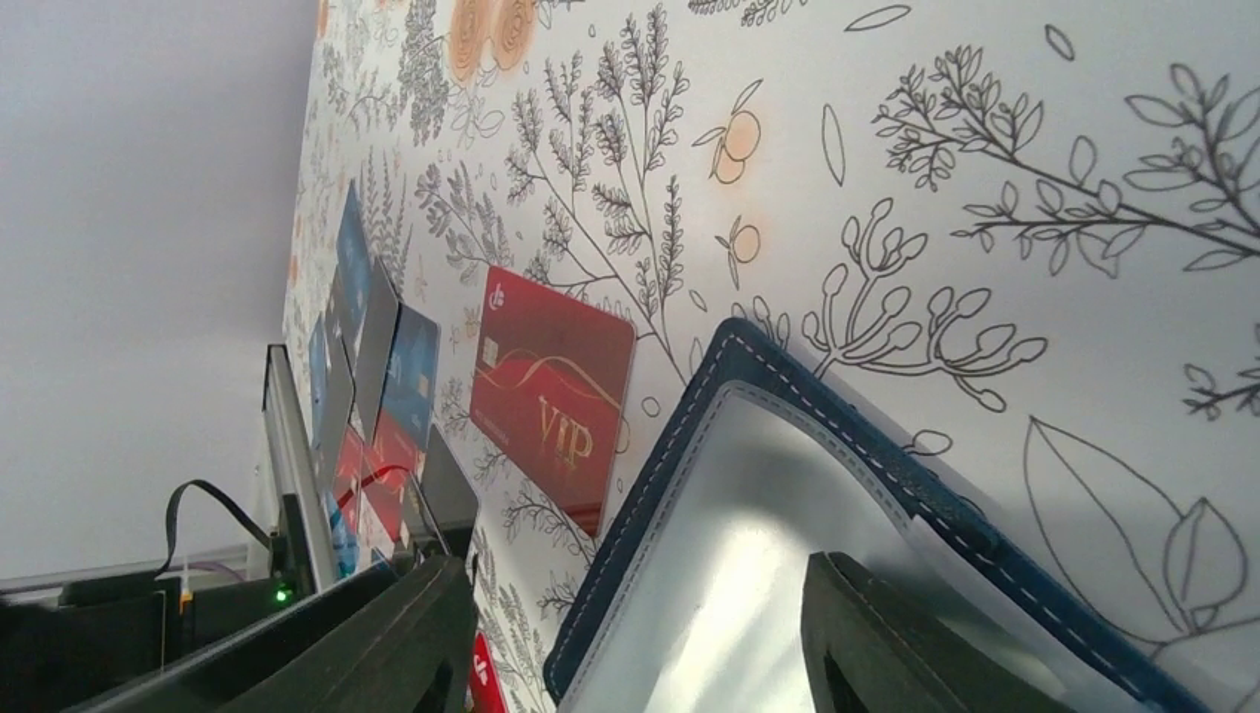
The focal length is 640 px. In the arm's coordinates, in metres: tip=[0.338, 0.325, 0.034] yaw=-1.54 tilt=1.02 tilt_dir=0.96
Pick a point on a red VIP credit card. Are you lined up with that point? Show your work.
Red VIP credit card: at (557, 345)
Spot straight below the gripper: (762, 565)
Gap right in the picture ~ -0.072 m
Gap up in the picture ~ 0.046 m
Picture right, in the arm's axes = (cos(yaw), sin(yaw)) = (cos(-1.54), sin(-1.54)) = (0.031, -1.000)
Picture up, in the arm's axes = (-sin(yaw), cos(yaw)) = (1.000, 0.031)
Move = gap right * picture right + gap up * picture up = -0.072 * (0.031, -1.000) + 0.046 * (1.000, 0.031) = (0.044, 0.073) m
Target = tip + move = (0.338, 0.325) + (0.044, 0.073) = (0.382, 0.398) m
Length of the move = sqrt(0.044**2 + 0.073**2) = 0.085 m
Lined up (within 0.02 m)? 0.085 >= 0.02, so no
